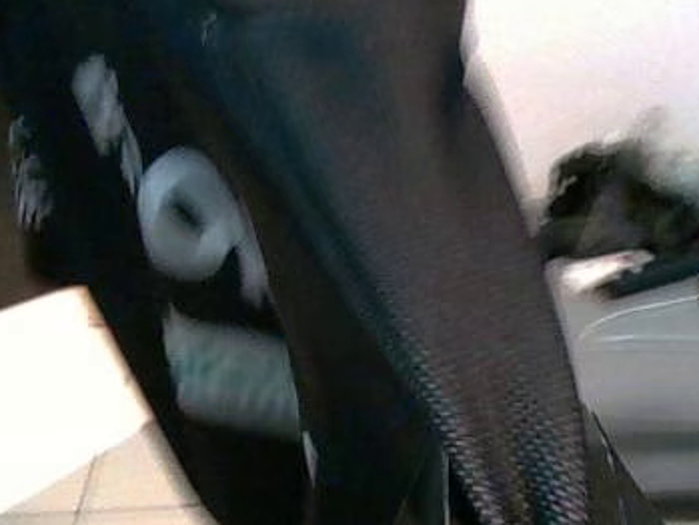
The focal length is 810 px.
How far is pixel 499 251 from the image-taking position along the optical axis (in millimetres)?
107

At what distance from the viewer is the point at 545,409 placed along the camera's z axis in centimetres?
8.5

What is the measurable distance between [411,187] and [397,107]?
0.018 m

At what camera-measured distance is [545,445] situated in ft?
0.266

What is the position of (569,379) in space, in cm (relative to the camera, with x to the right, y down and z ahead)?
(2.5, 1.3, 8.9)

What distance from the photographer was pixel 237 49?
0.140 m

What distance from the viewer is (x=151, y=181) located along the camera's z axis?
0.241 meters

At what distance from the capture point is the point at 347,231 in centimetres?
10.8

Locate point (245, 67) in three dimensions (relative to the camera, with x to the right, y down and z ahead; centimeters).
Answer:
(-1.7, -3.2, 13.7)

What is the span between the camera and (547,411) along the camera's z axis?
0.277 feet

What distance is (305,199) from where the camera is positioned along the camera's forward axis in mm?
117

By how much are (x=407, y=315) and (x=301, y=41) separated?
0.061 m

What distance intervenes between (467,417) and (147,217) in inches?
7.11

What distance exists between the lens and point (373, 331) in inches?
3.95

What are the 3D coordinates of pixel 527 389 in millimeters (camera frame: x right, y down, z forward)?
(20, 14, 87)
